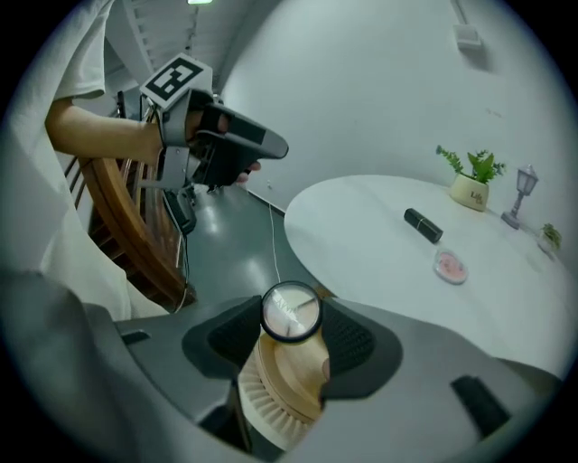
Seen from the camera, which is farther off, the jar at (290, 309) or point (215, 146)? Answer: point (215, 146)
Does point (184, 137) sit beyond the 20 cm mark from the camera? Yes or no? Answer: no
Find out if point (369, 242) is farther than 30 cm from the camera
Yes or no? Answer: no
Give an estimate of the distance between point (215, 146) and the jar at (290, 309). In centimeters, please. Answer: 19.2
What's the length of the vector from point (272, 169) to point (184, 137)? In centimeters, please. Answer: 151.8
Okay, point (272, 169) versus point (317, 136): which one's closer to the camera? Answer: point (317, 136)
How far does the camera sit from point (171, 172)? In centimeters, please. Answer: 11.0
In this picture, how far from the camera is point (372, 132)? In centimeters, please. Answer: 49.8
